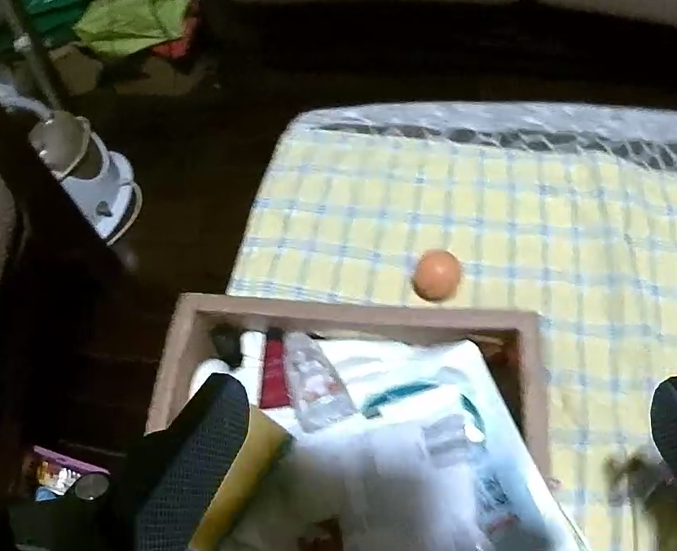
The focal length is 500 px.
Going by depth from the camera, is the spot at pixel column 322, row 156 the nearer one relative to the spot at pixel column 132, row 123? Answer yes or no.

Yes.

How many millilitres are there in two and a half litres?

There are 2500 millilitres in two and a half litres.

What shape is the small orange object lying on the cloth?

It looks round, like a ball.

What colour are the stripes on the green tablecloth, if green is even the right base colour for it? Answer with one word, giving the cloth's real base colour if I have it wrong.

Yellow

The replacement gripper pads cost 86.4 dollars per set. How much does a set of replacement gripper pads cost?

A set of replacement gripper pads costs 86.4 dollars.

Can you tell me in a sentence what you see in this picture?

An open box or drawer full of mixed items, including plastic packaging, sits by a table with a checked cloth and a small orange object on it, with a white appliance on the dark floor to the left.

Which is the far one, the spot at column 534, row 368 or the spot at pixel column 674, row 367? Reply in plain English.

Comparing how far the spot at column 534, row 368 and the spot at pixel column 674, row 367 are from the camera, the farther is the spot at pixel column 674, row 367.

